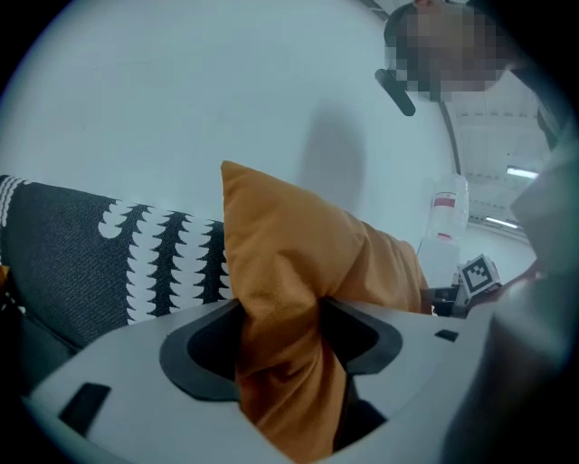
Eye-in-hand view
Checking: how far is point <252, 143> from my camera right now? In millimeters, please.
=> Point <252, 143> has a depth from the camera of 221 mm.
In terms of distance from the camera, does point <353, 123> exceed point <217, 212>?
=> yes
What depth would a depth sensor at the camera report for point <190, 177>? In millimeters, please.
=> Measured from the camera, point <190, 177> is 195 mm away.
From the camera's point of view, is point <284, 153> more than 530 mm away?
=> no
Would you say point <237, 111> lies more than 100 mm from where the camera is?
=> yes
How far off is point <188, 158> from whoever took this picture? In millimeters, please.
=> From the lens, point <188, 158> is about 185 mm away.
